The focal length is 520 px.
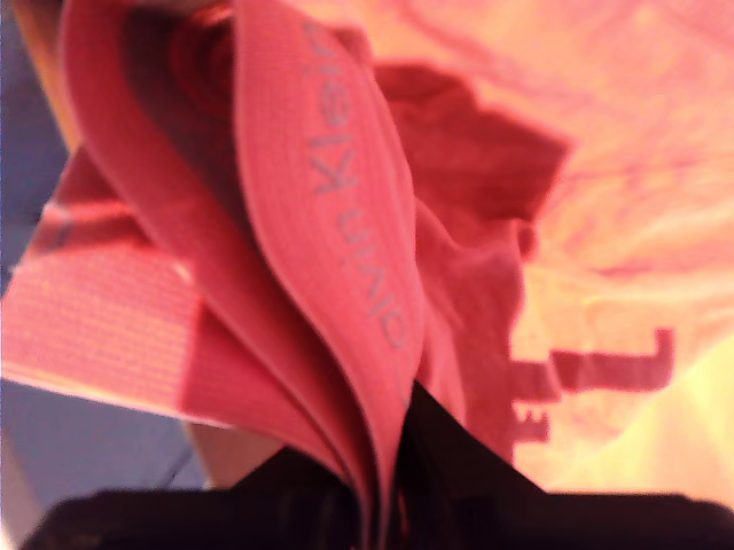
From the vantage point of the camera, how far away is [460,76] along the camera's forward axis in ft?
0.587

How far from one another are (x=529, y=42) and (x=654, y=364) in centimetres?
11.8

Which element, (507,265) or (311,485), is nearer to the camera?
(311,485)

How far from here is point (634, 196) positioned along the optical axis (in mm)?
179

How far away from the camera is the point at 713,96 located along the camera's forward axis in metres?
0.171

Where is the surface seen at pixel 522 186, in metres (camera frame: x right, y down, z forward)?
(0.051, -0.031, 0.180)

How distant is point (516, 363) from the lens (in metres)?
0.181

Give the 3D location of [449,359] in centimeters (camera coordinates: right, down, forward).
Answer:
(2.5, 2.8, 17.4)

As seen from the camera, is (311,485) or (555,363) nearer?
(311,485)

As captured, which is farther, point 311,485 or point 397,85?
point 397,85

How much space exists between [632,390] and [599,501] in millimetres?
143

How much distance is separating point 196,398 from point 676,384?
0.562 feet

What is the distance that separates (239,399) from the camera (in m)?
0.074

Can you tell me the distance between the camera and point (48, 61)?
0.192m

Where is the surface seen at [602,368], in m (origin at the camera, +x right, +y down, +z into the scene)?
(0.079, 0.033, 0.182)

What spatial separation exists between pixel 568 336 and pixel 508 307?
2.4 cm

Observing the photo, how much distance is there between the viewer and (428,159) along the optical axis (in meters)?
0.181

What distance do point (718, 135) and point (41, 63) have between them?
9.40 inches

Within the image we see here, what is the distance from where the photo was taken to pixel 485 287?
0.180 metres

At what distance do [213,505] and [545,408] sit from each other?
148 mm

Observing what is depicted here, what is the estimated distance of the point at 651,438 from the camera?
0.184 metres
